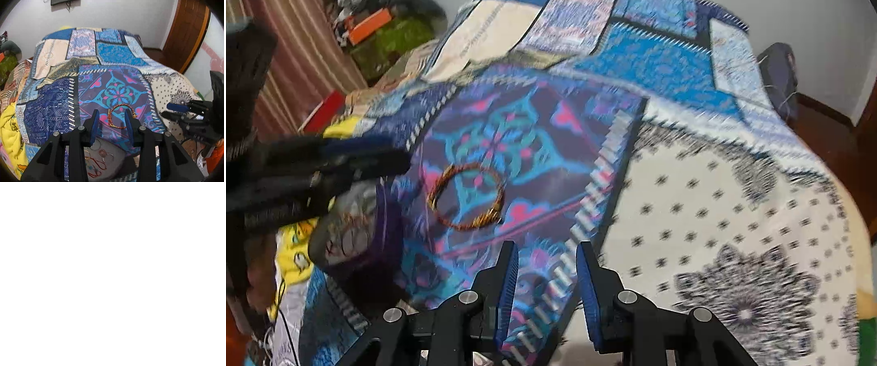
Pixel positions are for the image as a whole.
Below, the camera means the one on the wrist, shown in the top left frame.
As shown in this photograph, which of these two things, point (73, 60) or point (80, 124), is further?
point (73, 60)

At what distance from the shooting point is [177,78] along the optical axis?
10.57 inches

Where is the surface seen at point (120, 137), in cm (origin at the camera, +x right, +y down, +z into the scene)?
(1.5, 9.4, 15.4)

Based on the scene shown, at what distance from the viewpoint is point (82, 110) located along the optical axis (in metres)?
0.173

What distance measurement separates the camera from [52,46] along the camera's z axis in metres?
0.360

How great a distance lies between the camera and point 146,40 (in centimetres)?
153.2

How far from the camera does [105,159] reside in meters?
0.106

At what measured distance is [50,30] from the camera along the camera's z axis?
762 mm

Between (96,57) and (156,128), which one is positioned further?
(96,57)

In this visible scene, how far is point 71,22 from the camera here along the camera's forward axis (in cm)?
83.1

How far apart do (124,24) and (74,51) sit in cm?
120.6

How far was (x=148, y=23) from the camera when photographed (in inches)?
46.60

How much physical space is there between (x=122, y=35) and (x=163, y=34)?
5.563 ft

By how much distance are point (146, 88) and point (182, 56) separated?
6.031ft

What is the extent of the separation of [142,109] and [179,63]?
6.270 feet

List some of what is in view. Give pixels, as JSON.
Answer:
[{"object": "yellow blanket", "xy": [9, 125]}, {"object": "wooden door", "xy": [185, 34]}, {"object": "small silver ring", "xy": [145, 123]}, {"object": "orange-and-gold bangle", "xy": [110, 122]}]

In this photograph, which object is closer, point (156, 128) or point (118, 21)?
point (156, 128)

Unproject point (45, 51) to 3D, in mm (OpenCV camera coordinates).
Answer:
(-370, -213, 330)
